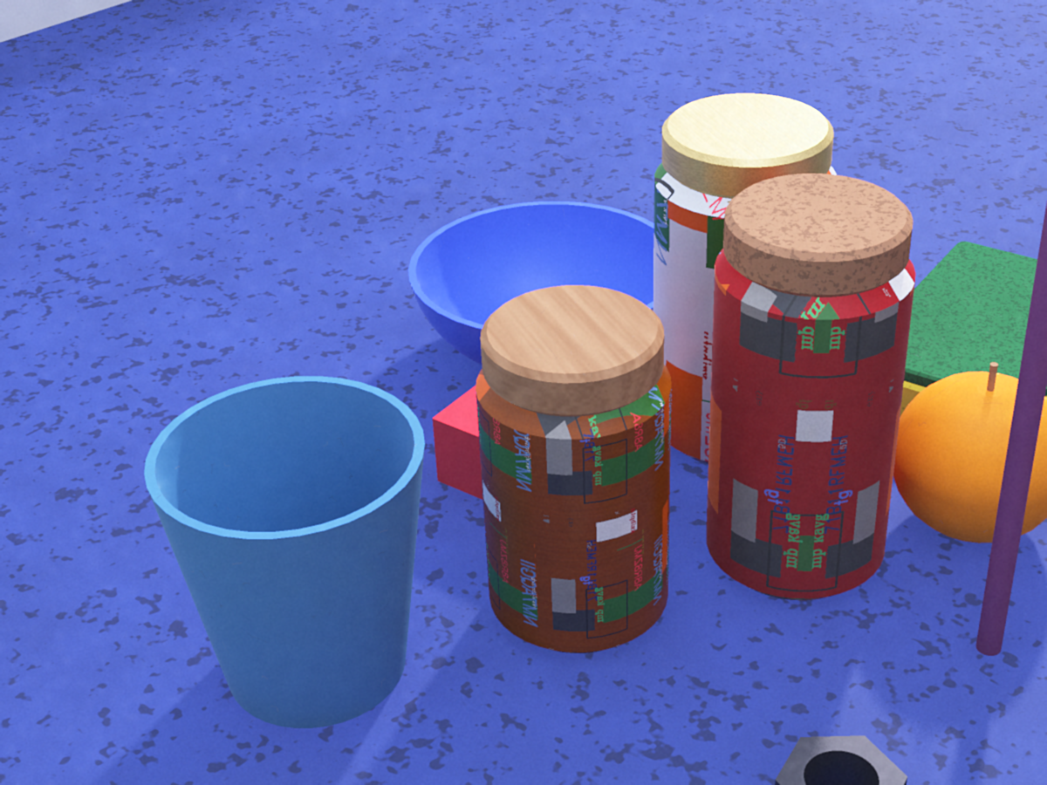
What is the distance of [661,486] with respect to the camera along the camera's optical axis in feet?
1.61

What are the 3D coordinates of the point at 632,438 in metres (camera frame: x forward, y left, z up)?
(0.467, -0.032, -0.014)

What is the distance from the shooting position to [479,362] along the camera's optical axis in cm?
63.8

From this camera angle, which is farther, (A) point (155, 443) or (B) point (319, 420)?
(B) point (319, 420)

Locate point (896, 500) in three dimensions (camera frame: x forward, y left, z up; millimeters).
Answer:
(577, -136, -39)

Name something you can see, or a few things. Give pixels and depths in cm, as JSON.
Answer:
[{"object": "jar", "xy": [575, 467], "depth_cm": 46.7}]

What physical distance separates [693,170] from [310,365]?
0.21 meters

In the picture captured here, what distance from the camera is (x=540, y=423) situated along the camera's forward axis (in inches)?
18.27

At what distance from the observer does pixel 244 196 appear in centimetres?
80.8

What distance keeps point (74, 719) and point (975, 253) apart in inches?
16.29

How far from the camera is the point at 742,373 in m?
0.49

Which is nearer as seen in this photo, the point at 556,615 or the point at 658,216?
the point at 556,615

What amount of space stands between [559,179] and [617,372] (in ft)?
1.21

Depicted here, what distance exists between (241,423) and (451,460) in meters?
0.11

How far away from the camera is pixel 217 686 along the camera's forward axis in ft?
1.67

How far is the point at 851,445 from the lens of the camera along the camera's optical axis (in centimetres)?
49.3

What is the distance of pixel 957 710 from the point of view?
1.601 feet

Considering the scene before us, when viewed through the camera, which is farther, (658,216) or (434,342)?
(434,342)
